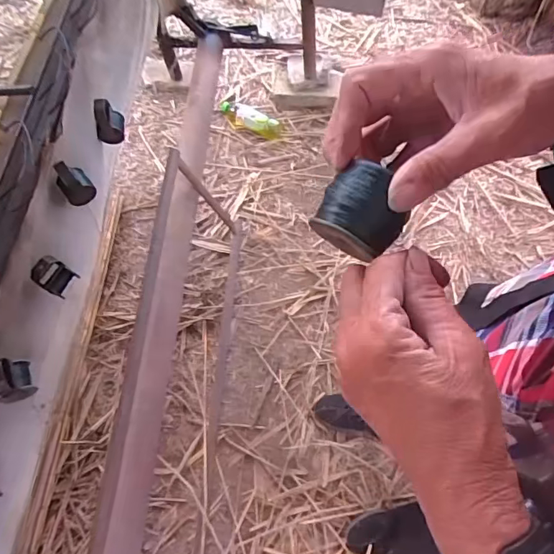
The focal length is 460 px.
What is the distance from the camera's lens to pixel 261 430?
1.196 m

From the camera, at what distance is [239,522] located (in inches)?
44.54

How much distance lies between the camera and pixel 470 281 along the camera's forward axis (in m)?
1.322

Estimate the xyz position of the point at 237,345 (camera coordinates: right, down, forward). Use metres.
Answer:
(-0.109, 0.189, 1.282)

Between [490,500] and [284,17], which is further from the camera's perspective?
[284,17]

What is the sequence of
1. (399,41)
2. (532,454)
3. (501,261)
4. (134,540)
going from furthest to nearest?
1. (399,41)
2. (501,261)
3. (134,540)
4. (532,454)

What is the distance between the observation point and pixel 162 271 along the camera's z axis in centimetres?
106.8

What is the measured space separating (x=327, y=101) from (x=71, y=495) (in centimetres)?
136.6

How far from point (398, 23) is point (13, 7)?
1414 millimetres

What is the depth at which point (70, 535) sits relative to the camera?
1.135 metres

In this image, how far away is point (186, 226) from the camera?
113.0cm

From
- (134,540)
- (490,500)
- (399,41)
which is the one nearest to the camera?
(490,500)

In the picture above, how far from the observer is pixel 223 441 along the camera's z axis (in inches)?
47.18

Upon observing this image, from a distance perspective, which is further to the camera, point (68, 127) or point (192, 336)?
point (192, 336)

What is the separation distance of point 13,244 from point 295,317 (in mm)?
803

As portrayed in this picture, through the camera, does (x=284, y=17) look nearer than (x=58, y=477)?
No

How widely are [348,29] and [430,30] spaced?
11.11 inches

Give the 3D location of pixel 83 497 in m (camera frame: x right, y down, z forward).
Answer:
(-0.486, 0.554, 1.162)

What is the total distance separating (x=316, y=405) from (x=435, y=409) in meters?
1.038

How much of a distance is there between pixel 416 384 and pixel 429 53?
0.560 ft

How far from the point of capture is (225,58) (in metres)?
1.584

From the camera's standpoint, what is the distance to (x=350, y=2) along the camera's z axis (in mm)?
1218

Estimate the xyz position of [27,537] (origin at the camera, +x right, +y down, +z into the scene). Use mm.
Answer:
(-597, 624, 1109)
